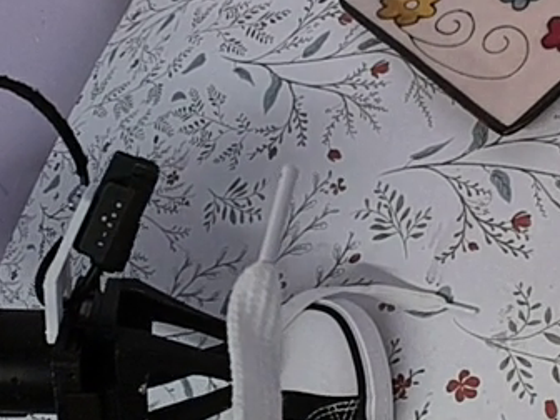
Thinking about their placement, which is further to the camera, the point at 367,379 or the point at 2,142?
the point at 2,142

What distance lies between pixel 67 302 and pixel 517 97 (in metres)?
0.269

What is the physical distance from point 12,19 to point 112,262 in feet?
1.895

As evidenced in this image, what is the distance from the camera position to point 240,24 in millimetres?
538

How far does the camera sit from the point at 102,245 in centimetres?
25.2

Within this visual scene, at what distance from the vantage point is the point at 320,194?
0.385 m

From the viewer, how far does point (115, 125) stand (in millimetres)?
594

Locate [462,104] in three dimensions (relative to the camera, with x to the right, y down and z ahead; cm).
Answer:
(10.9, -6.3, 32.5)

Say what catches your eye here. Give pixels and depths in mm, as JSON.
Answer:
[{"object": "shoe", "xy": [345, 412], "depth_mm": 261}]

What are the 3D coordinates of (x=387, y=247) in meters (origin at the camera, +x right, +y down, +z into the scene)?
(0.064, 0.022, 0.335)

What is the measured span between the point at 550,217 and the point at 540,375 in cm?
8.5

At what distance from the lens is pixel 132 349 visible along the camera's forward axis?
0.247 m

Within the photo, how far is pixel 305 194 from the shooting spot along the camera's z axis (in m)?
0.393

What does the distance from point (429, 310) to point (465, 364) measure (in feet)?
0.124

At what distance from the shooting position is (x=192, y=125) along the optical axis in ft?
1.663

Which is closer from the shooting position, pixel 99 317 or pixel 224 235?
pixel 99 317

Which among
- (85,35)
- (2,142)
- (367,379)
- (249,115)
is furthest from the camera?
(85,35)

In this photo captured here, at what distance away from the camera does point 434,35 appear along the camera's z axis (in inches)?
14.49
